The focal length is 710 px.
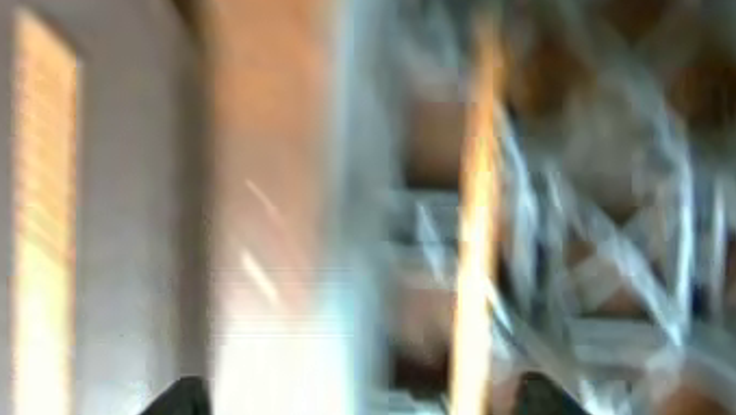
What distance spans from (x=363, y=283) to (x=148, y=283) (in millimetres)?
75

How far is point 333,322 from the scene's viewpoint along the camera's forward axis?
0.797ft

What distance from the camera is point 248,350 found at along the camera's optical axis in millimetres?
245

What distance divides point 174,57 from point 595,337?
168 millimetres

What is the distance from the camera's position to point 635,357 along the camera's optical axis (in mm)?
227

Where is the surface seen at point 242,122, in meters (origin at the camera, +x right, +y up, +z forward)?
(-0.044, 0.030, 0.243)

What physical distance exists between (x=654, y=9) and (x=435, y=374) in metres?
0.14

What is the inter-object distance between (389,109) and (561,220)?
2.62 inches

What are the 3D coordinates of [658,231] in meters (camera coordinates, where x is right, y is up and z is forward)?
(0.092, -0.007, 0.226)

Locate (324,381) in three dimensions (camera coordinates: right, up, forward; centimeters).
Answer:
(-1.5, -5.9, 24.3)

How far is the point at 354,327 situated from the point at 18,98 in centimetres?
14.3

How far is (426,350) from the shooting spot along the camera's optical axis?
0.24 metres

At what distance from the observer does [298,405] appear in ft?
0.80

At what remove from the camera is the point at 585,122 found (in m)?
0.23

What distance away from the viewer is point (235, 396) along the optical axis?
0.25m

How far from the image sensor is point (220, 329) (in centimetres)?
24.5

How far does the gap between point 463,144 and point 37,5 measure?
0.16 metres

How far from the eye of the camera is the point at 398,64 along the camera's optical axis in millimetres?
230
